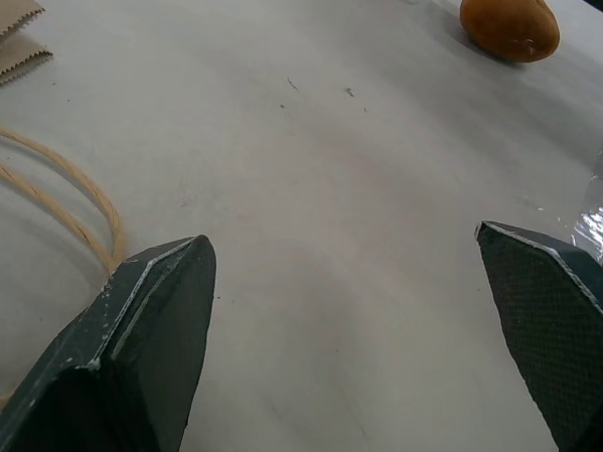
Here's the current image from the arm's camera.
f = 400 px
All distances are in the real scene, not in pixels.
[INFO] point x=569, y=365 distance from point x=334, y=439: 7.1 centimetres
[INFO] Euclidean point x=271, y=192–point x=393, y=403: 8.8 centimetres
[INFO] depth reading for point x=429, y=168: 20.6 centimetres
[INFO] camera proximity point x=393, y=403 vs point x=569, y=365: point x=569, y=365
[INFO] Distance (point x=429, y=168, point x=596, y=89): 28.6 centimetres
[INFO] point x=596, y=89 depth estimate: 37.1 centimetres
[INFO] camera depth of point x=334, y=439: 11.5 centimetres
